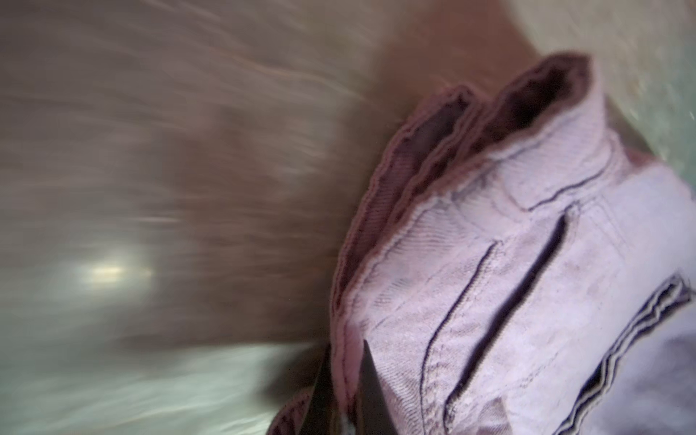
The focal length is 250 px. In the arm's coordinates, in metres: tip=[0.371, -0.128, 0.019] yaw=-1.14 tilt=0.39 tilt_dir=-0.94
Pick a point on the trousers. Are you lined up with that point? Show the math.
Trousers: pixel (508, 282)
Spot straight below the gripper: (334, 336)
Error right in the image ≈ 0.078 m
Error up in the image ≈ 0.015 m
Image right, in the arm's axes = (cos(yaw), sin(yaw)) = (cos(-1.14), sin(-1.14)) = (0.418, -0.909)
Image up, in the arm's axes = (-sin(yaw), cos(yaw)) = (0.909, 0.418)
Move = error right · image right + error up · image up = 0.078 · (0.418, -0.909) + 0.015 · (0.909, 0.418) = (0.046, -0.065) m
Target = tip + move = (0.371, -0.128) + (0.046, -0.065) = (0.417, -0.193) m
Length of the move = √(0.046² + (-0.065)²) = 0.080 m
Lined up (within 0.02 m)? 0.080 ≥ 0.02, so no
